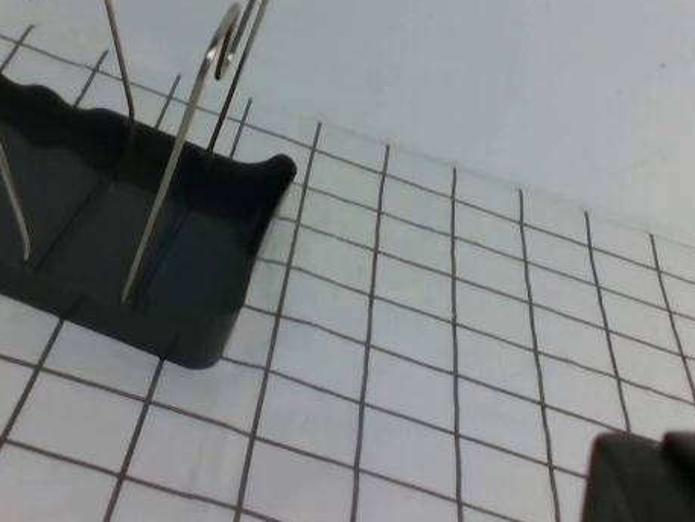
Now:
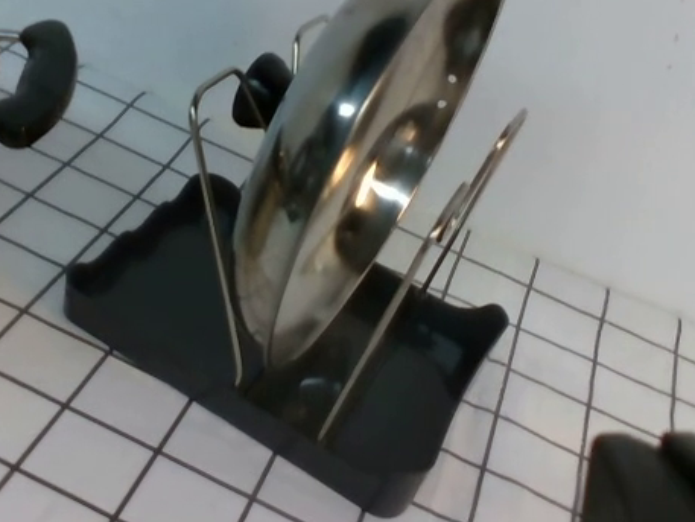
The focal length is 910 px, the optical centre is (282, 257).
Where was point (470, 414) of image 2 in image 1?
[263, 268]
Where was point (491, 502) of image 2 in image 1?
[288, 344]
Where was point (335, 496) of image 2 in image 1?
[128, 356]
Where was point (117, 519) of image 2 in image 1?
out of view
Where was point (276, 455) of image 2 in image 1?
[63, 321]
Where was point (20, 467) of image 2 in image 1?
out of view
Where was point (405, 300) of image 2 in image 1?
[188, 165]
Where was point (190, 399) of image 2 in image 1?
out of view
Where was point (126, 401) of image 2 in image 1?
out of view
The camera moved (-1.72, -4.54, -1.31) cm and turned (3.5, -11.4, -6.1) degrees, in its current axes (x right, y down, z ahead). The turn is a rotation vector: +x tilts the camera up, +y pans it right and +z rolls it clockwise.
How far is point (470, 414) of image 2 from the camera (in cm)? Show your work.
Same point in image 1: (263, 268)
Lens distortion: small
Without the rotation = (263, 268) rotated by (-3.5, 11.4, 6.1) degrees = (442, 332)
Parallax in y = 332 - 414 = -82 px
Pixels from centre = 332 - 257 = 75 px
Depth = (focal length * move down - pixels from centre * move ahead) / parallax = (910 * (-4.54) - 75 * (-1.31)) / (-82) = (-4131.4 - (-98.25)) / (-82) = -4033.15 / (-82) = 49.2 cm
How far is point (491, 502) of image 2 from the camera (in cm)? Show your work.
Same point in image 1: (288, 344)
Lens distortion: small
Without the rotation = (288, 344) rotated by (-3.5, 11.4, 6.1) degrees = (460, 413)
Parallax in y = 413 - 502 = -89 px
Pixels from centre = 413 - 257 = 156 px
Depth = (focal length * move down - pixels from centre * move ahead) / parallax = (910 * (-4.54) - 156 * (-1.31)) / (-89) = (-4131.4 - (-204.36)) / (-89) = -3927.04 / (-89) = 44.1 cm
